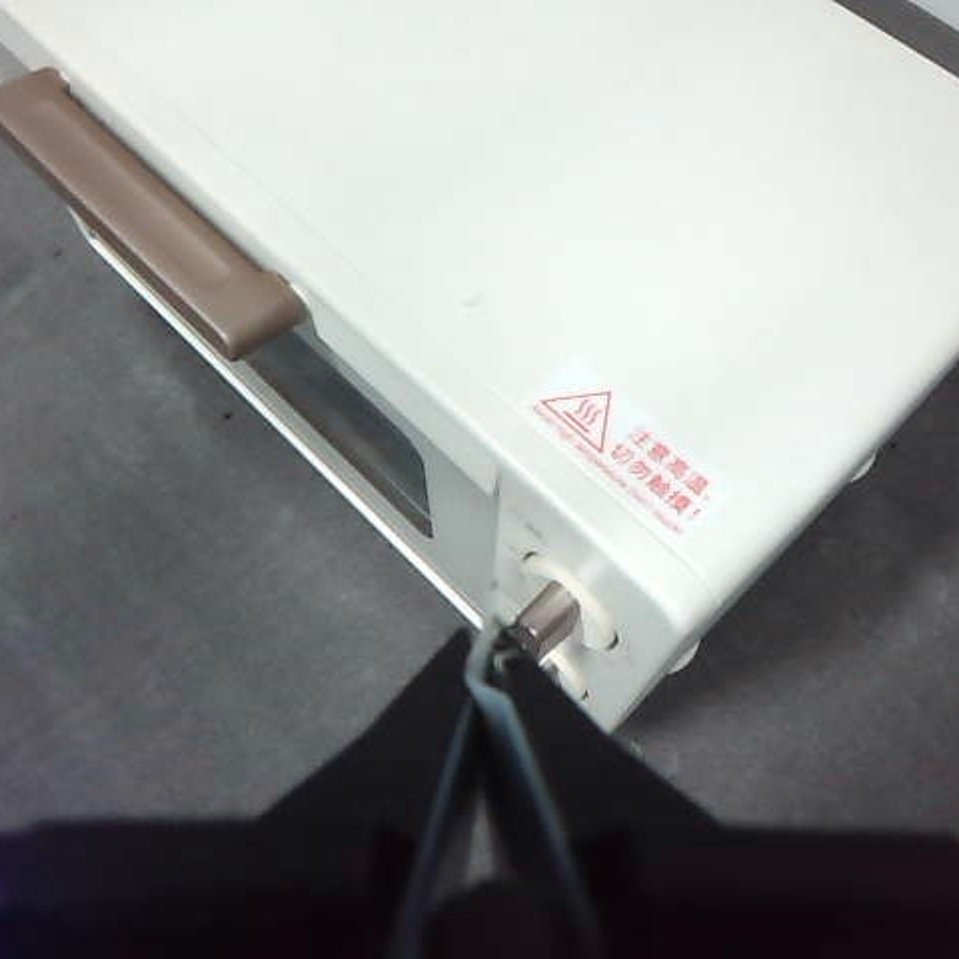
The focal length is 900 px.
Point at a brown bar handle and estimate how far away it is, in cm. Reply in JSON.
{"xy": [240, 304], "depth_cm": 25.5}
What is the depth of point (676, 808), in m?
0.083
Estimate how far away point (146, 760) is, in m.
0.383
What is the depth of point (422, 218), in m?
0.255
